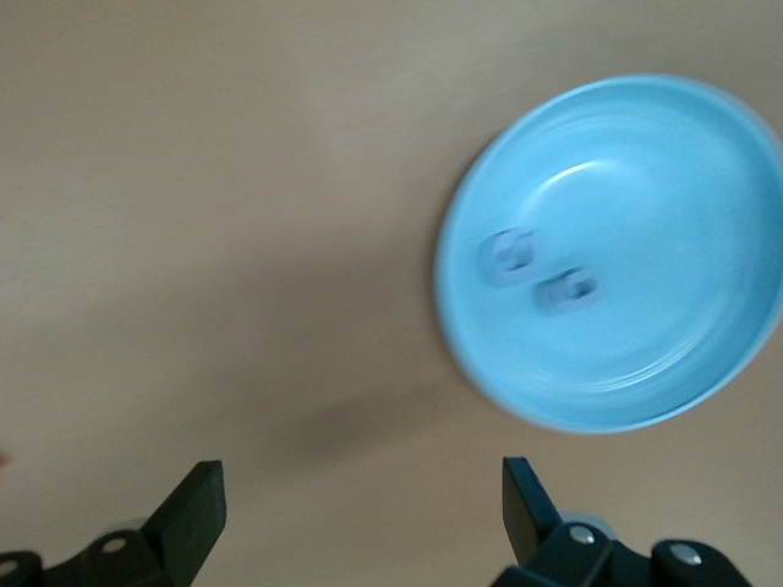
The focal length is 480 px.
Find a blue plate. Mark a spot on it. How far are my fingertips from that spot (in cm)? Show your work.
Where the fingertips would meet: pixel (363, 467), depth ≈ 16.4 cm
Blue plate: pixel (609, 259), depth ≈ 27.9 cm
Forward = object depth - fingertip depth = 27.9 - 16.4 = 11.5 cm
Right of the fingertips ≈ 13.9 cm
Down from the fingertips ≈ -8.1 cm
Straight-line distance = sqrt(forward^2 + right^2 + down^2) = sqrt(11.5^2 + 13.9^2 + (-8.1)^2) = 19.8 cm
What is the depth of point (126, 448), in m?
0.300
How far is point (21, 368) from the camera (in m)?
0.285
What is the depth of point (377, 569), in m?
0.329
